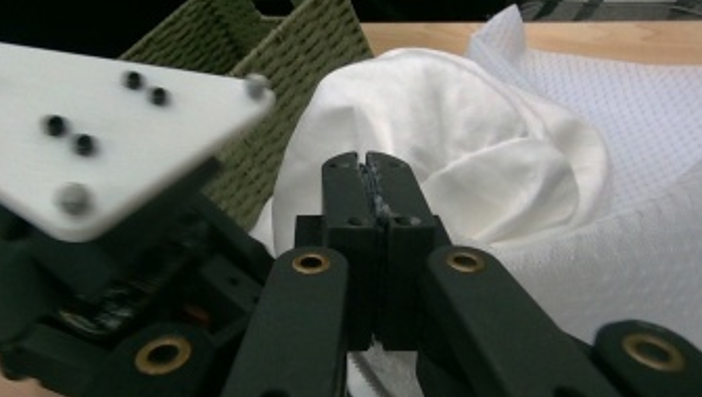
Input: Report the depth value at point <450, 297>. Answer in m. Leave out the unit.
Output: 0.066
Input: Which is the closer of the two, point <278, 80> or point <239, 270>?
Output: point <239, 270>
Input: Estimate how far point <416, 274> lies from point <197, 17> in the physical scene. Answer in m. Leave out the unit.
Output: 0.591
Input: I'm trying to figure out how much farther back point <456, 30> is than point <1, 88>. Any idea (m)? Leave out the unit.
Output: 0.432
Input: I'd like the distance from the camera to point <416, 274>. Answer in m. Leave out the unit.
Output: 0.081
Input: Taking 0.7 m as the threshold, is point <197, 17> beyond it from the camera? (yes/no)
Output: No
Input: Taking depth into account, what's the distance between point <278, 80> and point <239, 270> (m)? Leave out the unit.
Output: 0.280
